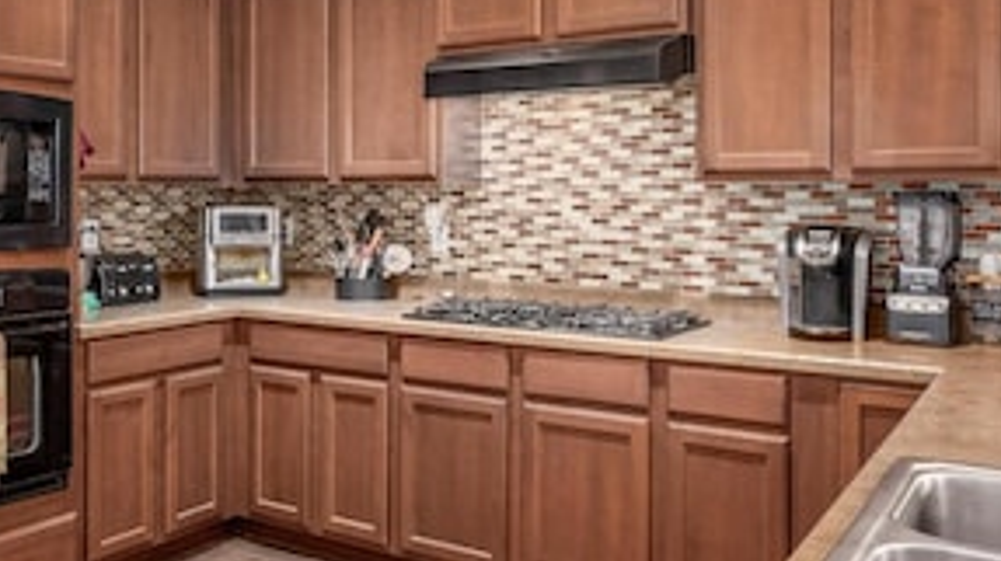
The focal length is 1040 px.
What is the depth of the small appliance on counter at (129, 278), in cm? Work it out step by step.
Edges: (88, 278), (162, 278)
Actual size: about 26.4 cm
Size in pixels = 162 - 88 = 74 px
Distance from the camera = focal length * actual size / size in pixels = 1040 * 26.4 / 74 = 371.0 cm
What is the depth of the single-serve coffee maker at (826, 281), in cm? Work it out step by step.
Edges: (826, 221), (826, 339)
Actual size: about 33.0 cm
Size in pixels = 339 - 221 = 118 px
Distance from the camera = focal length * actual size / size in pixels = 1040 * 33.0 / 118 = 290.8 cm
